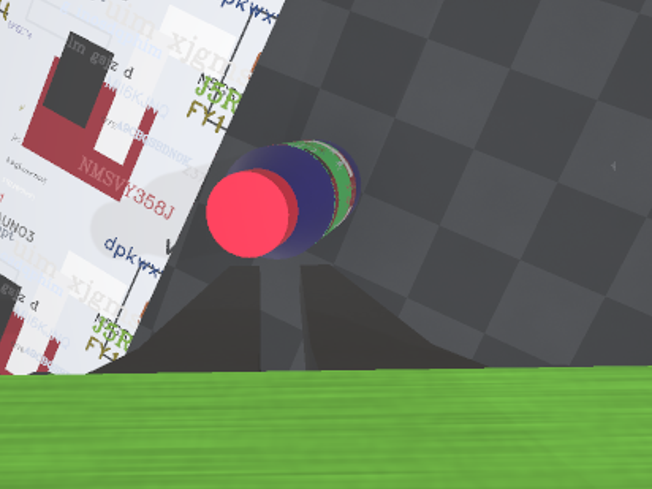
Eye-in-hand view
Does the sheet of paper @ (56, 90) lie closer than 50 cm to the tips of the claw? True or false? true
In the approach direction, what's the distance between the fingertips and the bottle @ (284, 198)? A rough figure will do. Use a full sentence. Only counting the approach direction, the bottle @ (284, 198) is forward of the fingertip plane by 12 cm.
